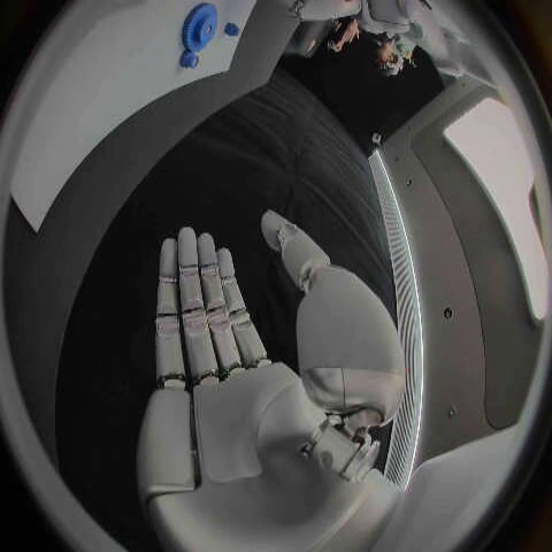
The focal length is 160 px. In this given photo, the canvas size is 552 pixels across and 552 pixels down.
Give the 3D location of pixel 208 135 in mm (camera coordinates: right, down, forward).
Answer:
(-349, -631, 692)

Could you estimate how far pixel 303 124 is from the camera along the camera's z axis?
1342 mm

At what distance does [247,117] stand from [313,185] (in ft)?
2.103

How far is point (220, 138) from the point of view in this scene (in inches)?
28.63

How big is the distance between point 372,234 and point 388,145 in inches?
88.79

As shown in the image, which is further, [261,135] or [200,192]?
[261,135]

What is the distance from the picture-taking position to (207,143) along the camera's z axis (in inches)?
26.54

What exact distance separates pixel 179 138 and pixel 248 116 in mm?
987

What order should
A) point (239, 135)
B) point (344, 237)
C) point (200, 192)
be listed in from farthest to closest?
point (344, 237) → point (239, 135) → point (200, 192)

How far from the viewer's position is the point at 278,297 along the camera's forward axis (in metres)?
0.663

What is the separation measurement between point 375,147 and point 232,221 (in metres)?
3.581

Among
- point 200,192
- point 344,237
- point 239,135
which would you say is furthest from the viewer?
point 344,237

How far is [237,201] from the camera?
2.243 ft

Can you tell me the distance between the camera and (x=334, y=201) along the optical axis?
1177 millimetres

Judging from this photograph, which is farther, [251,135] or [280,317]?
[251,135]

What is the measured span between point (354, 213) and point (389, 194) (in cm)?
143.5

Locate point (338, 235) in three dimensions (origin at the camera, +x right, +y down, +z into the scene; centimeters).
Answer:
(49.8, -24.4, 107.7)

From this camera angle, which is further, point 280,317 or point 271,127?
point 271,127

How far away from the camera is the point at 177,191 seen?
535mm

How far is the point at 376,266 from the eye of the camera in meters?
1.337

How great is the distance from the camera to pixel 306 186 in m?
1.018

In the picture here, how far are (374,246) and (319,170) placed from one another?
85.7 cm

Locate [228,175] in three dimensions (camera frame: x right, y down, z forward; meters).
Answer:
(-0.212, -0.399, 0.691)
